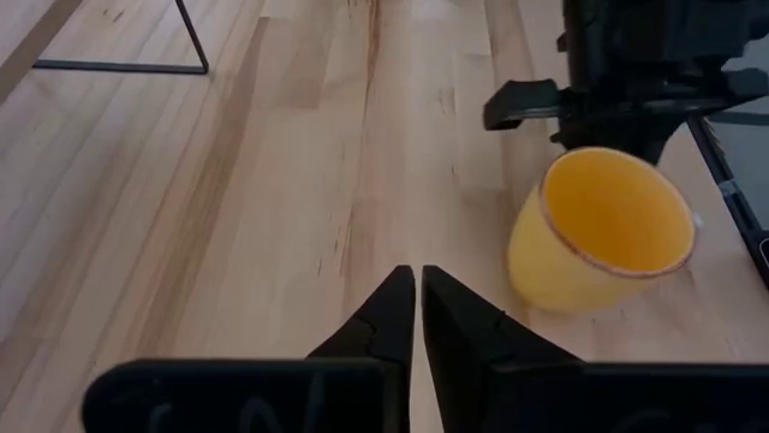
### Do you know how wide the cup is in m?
Maybe 0.115 m.

